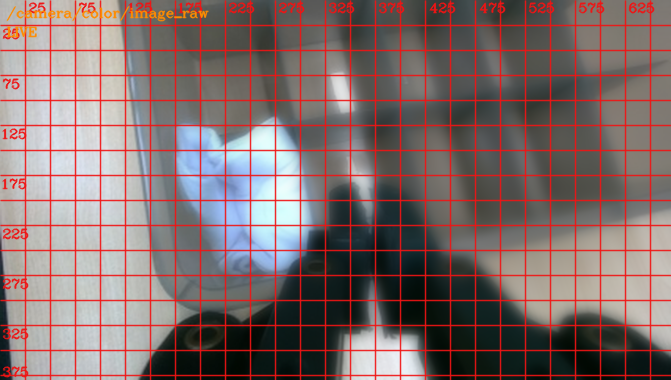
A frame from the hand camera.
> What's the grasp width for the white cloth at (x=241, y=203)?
That'd be about 57mm.
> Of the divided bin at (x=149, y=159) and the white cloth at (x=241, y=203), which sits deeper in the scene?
The white cloth, it's more distant.
